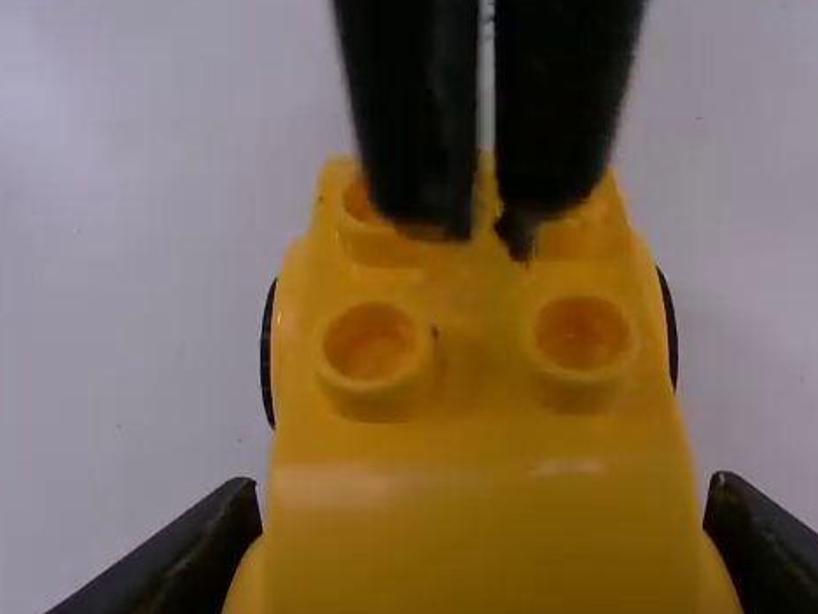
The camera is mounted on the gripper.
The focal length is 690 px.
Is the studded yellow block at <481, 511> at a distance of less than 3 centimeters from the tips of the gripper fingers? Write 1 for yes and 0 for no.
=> 0
